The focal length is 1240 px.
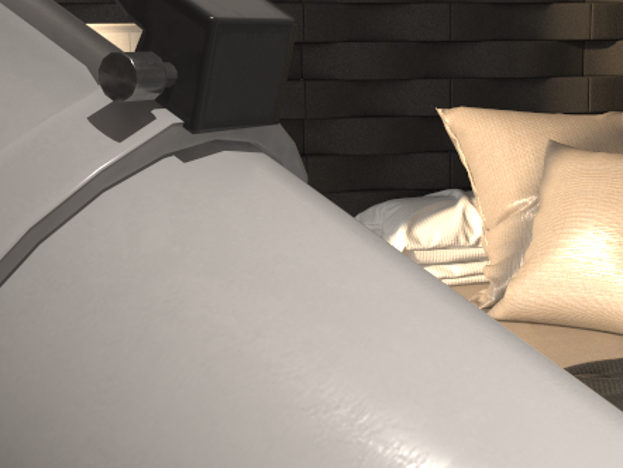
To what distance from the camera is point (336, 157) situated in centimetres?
338

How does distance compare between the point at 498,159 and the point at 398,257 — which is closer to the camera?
the point at 398,257

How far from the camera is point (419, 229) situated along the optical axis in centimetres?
300

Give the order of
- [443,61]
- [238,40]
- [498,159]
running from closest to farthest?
[238,40] < [498,159] < [443,61]

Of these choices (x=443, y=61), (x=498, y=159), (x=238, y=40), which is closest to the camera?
(x=238, y=40)

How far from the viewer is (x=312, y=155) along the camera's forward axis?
3.38 m

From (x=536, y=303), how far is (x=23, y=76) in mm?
2380

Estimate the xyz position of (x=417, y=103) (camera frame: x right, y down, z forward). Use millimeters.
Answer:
(293, -353, 3399)

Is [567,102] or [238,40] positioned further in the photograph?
[567,102]

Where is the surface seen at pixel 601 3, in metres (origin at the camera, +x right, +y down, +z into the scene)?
(0.80, -0.63, 3.43)

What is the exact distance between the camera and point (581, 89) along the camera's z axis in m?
3.45

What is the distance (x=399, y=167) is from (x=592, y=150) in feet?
2.36

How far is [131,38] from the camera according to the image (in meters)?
2.58

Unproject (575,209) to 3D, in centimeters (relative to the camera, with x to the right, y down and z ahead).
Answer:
(54, -5, 253)

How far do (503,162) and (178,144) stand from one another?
2.71 meters

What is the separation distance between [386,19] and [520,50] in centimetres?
38

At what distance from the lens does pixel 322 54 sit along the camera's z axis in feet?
11.0

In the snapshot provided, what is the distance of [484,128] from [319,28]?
0.62 m

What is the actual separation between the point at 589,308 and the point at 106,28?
1119mm

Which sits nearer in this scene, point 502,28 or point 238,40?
point 238,40

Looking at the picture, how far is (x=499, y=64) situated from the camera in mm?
3410

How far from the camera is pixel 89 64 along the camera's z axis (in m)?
0.22

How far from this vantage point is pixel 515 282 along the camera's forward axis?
2559mm
